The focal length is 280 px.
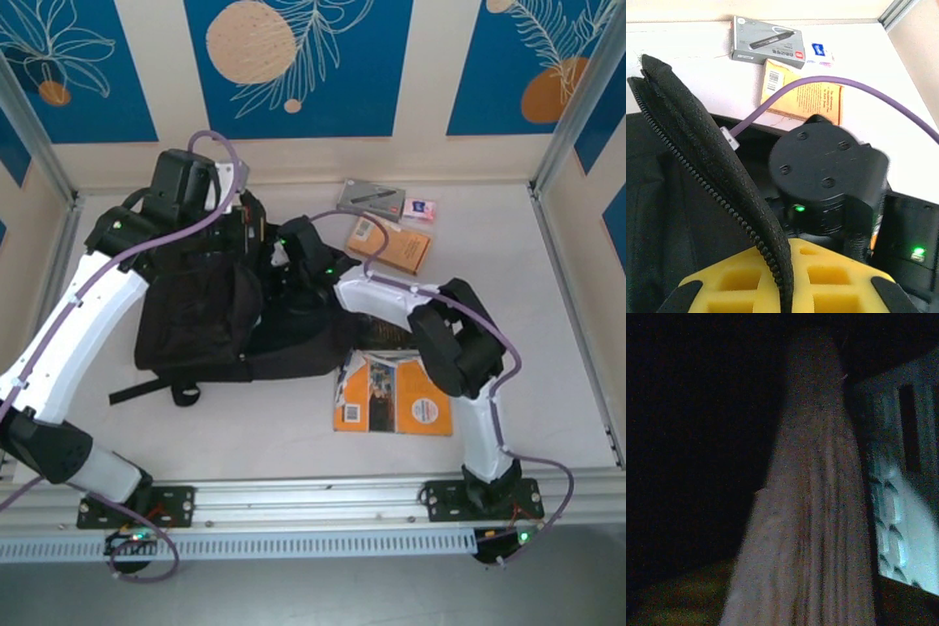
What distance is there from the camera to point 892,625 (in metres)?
0.06

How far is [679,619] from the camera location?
5.9 centimetres

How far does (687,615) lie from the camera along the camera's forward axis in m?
0.06

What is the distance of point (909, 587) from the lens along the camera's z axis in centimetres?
7.0

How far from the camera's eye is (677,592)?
71mm

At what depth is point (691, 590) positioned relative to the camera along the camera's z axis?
71mm

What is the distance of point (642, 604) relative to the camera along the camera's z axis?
6.1cm
